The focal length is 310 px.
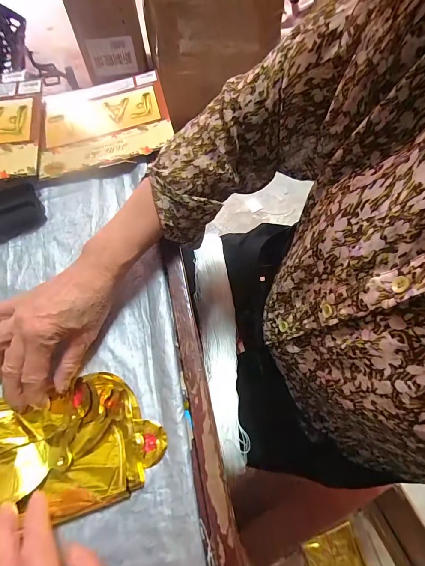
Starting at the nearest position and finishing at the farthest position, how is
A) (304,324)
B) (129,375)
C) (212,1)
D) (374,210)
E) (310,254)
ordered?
(374,210), (310,254), (304,324), (129,375), (212,1)

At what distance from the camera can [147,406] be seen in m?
0.33

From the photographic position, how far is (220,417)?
1.595 ft

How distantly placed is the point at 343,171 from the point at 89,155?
34.0 cm

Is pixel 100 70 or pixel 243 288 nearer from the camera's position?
pixel 243 288

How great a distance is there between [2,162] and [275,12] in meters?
1.23

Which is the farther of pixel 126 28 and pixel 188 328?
pixel 126 28

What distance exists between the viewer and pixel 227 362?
1.715 ft

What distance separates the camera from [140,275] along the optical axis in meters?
0.38

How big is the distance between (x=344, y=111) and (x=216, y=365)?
0.41 m

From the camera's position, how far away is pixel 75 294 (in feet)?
0.99

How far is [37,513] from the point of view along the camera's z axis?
26.3 cm

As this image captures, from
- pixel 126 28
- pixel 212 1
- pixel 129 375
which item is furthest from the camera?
pixel 126 28

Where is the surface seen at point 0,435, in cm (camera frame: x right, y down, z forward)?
(-20.8, 14.8, 31.9)

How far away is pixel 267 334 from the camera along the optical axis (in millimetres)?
356

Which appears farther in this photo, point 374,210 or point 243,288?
point 243,288

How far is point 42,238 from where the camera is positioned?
400 mm

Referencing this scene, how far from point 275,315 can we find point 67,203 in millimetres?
315

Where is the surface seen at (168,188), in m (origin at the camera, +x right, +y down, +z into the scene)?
(-0.044, -0.098, 0.310)

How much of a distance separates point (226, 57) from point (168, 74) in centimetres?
24.4

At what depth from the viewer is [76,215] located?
0.41 meters

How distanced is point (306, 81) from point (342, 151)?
0.07 metres

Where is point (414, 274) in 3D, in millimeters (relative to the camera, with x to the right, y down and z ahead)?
(128, -6, 193)
